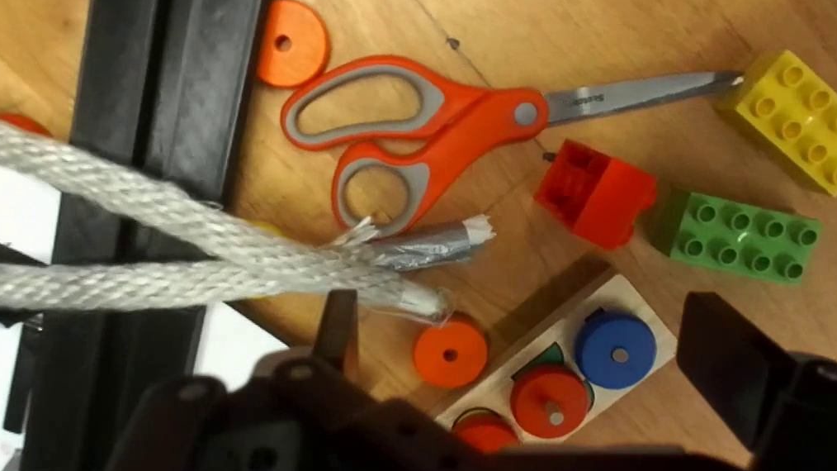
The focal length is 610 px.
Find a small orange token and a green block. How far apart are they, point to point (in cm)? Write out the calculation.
Small orange token: pixel (451, 371), depth ≈ 29.5 cm
Green block: pixel (744, 235), depth ≈ 27.0 cm
Gap in the image plane ≈ 14.5 cm
Depth gap = 29.5 − 27.0 = 2.5 cm
Straight-line distance = √(gap in the image plane² + depth gap²) = √(14.5² + 2.5²) = 14.7 cm
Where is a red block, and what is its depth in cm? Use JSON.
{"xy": [595, 195], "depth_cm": 22.2}
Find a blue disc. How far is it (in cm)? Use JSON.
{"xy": [614, 336], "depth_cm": 27.8}
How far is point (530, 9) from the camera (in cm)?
26.3
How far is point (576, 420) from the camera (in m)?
0.288
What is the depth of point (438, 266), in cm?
29.3
